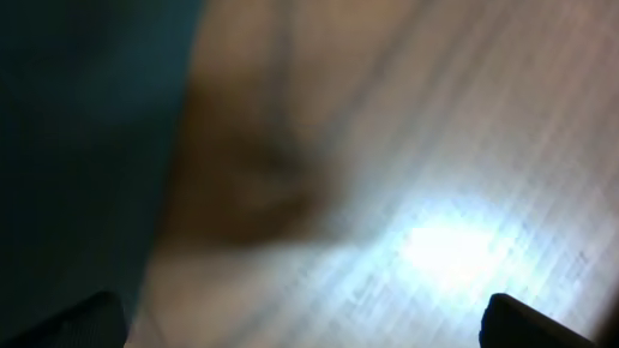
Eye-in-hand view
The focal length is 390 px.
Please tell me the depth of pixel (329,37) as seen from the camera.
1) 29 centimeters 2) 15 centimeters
2
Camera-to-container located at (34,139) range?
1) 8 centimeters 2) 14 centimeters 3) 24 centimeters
2
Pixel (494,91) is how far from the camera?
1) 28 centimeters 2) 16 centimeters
2
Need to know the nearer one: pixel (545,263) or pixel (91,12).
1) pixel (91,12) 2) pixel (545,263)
1
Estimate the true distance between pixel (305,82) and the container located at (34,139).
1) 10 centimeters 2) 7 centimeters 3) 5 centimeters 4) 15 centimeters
1
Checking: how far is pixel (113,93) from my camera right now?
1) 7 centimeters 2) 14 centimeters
2
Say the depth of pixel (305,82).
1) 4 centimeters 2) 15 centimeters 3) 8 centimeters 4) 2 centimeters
2
